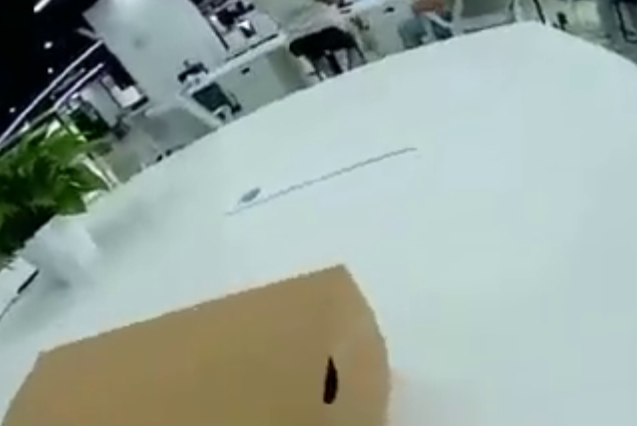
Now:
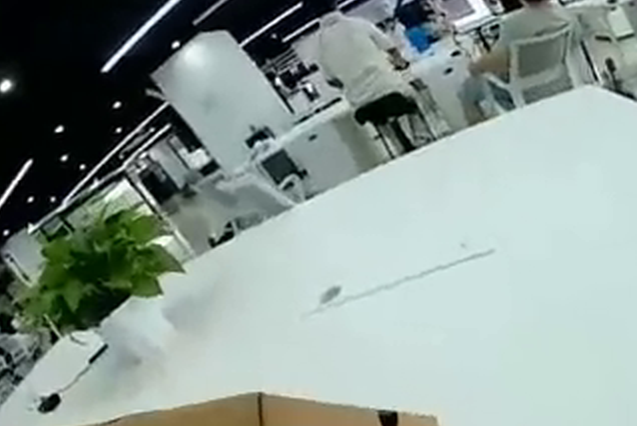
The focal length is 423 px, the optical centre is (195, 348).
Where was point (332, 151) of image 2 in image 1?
[264, 82]
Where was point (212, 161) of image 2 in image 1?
[144, 97]
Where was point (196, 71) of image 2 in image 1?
[131, 9]
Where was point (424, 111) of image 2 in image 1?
[363, 48]
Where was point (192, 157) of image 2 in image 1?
[124, 94]
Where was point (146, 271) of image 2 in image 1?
[70, 189]
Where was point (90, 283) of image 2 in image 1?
[13, 203]
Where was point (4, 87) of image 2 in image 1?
out of view
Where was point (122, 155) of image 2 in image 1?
[53, 95]
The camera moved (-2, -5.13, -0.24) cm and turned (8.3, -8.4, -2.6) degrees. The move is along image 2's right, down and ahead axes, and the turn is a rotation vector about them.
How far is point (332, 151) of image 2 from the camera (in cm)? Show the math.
Same point in image 1: (264, 82)
Lens distortion: too large to triangulate
Depth ≈ 290.7 cm
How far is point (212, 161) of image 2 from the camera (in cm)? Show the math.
Same point in image 1: (144, 97)
Lens distortion: too large to triangulate
Depth ≈ 581.5 cm
